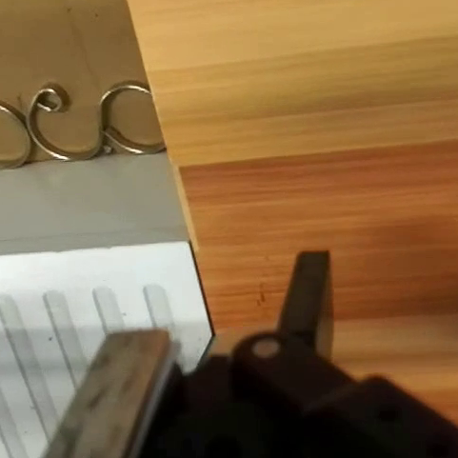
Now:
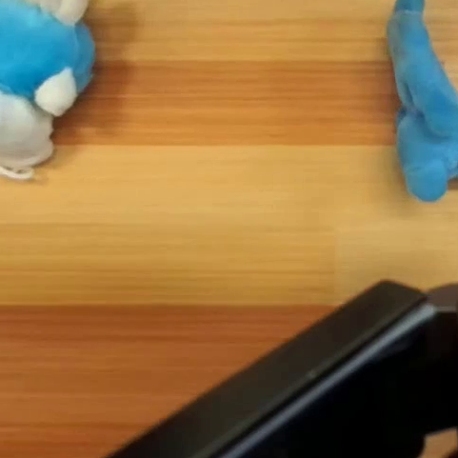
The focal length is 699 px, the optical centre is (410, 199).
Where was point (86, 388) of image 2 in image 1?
[456, 238]
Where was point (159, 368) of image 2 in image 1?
out of view
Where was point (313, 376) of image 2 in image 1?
on the gripper
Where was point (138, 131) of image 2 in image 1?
out of view
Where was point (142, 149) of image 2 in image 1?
out of view
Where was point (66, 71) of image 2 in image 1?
out of view
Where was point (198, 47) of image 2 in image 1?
out of view
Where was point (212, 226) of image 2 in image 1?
out of view
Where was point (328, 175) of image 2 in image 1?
out of view
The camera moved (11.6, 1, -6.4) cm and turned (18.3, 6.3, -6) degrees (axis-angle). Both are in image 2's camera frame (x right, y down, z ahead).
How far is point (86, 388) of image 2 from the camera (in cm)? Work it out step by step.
Match in image 1: (456, 238)
Lens distortion: small
Corrected for the turn = (456, 238) rotated by (-18.3, -6.3, 6) degrees = (362, 475)
Parallax in x = 362 - 86 = 276 px
Pixels from centre = 362 - 410 = -48 px
Depth = (focal length * move right - pixels from centre * move ahead) / parallax = (699 * 11.6 - (-48) * (-6.4)) / 276 = (8108.4 - 307.2) / 276 = 7801.2 / 276 = 28.3 cm
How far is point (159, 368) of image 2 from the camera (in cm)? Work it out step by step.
Match in image 1: out of view, so can't triangulate
Estimated depth: about 28.2 cm
